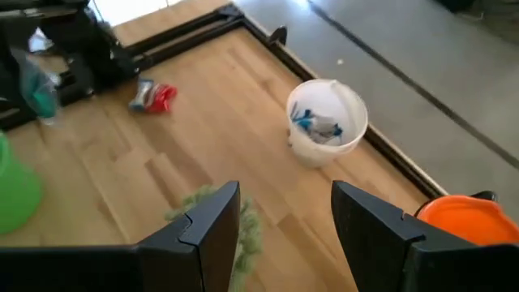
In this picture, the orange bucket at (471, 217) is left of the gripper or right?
right

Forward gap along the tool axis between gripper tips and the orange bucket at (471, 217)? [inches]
about 9.6 inches

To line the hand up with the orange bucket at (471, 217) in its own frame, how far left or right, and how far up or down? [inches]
12.2 inches to the right, 7.6 inches down

